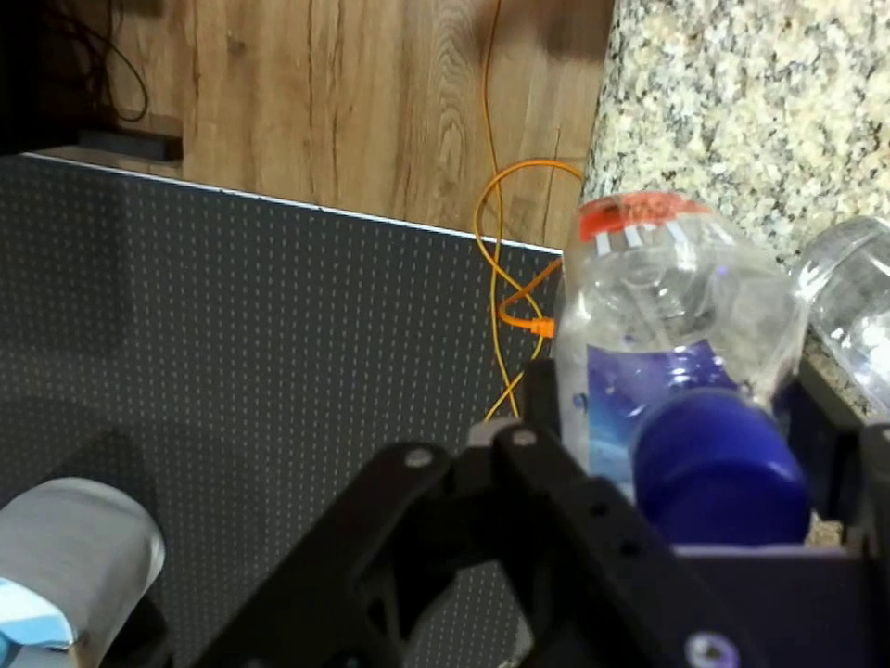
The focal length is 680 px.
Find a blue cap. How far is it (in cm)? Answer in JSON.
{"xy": [718, 474], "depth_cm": 12.1}
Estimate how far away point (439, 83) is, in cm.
118.0
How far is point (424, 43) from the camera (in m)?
1.16
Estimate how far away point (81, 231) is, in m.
1.33
